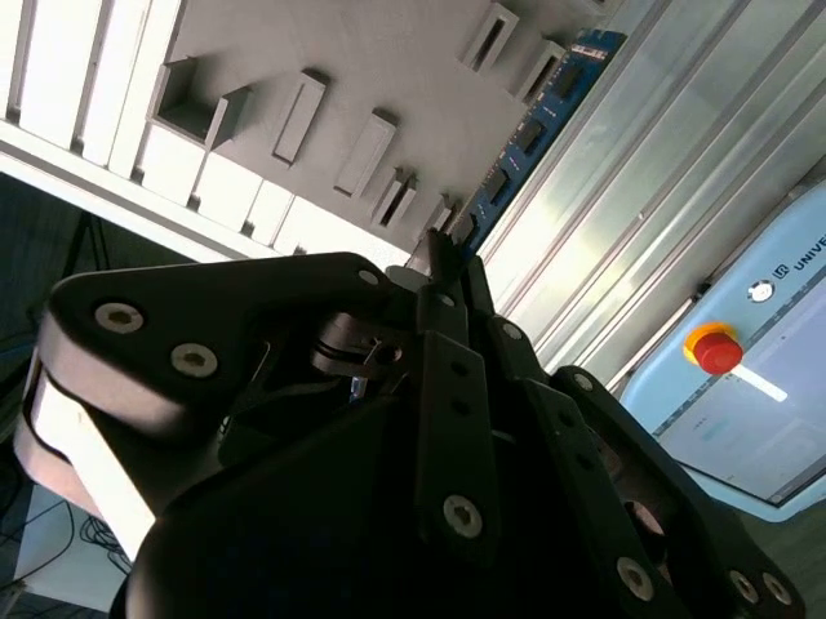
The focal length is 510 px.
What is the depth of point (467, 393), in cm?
9.2
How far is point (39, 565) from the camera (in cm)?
158.8
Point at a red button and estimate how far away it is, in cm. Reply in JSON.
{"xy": [718, 353], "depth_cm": 35.0}
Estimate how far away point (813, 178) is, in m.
0.337
